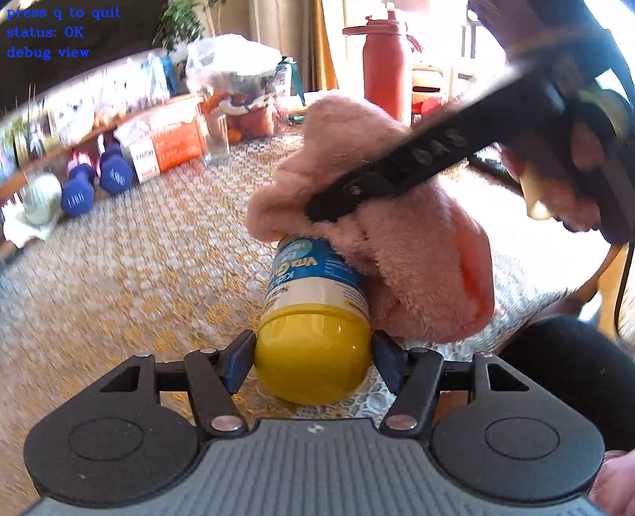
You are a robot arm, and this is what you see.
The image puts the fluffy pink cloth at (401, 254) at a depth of 14 cm.
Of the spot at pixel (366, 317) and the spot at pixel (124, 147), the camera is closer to the spot at pixel (366, 317).
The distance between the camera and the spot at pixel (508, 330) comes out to 19 cm.
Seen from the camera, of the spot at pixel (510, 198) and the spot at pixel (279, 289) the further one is the spot at pixel (510, 198).
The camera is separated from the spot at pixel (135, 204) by 37 cm.
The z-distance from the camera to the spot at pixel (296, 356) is 12 cm.
